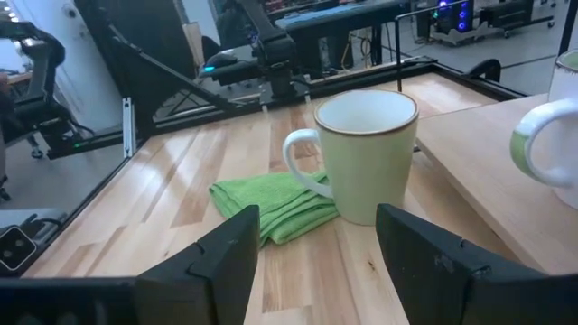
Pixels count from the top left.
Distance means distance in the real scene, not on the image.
Pixel x=359, y=82 and pixel x=411, y=283 sit about 69.3 cm from each other.
The estimated depth of pixel x=410, y=125 from the camera is 24.6 cm.
Pixel x=556, y=252 and pixel x=511, y=76 sit about 316.9 cm from each other.
From the lens, pixel x=556, y=252 is about 19.1 cm away.
Judging by eye, pixel x=411, y=283 is 8.2 cm from the camera.
